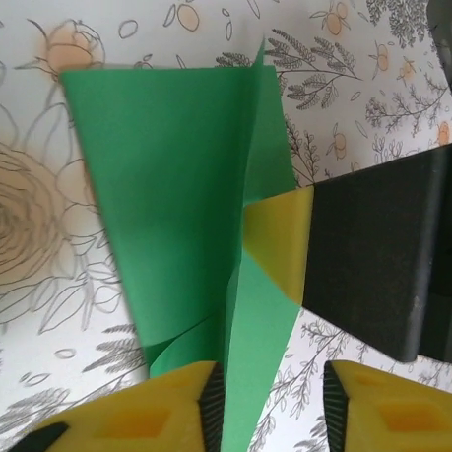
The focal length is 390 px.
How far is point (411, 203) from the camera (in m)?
0.097
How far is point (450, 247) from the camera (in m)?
0.103
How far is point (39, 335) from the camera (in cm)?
11.6
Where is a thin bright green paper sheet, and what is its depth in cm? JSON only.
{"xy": [185, 145], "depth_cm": 14.4}
